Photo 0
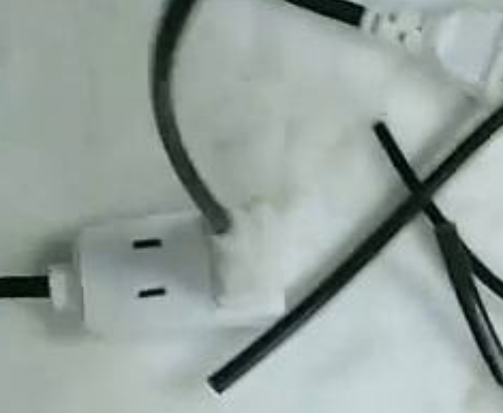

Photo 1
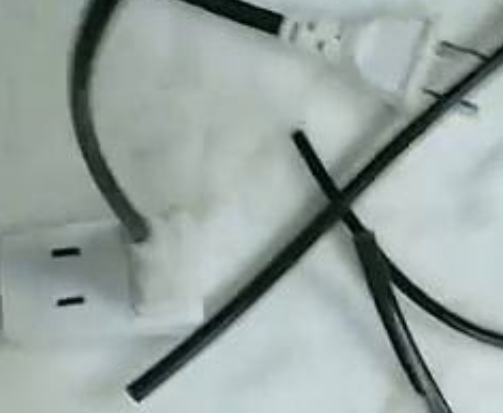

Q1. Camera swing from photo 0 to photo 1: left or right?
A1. right

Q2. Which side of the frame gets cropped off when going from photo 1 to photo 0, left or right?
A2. right

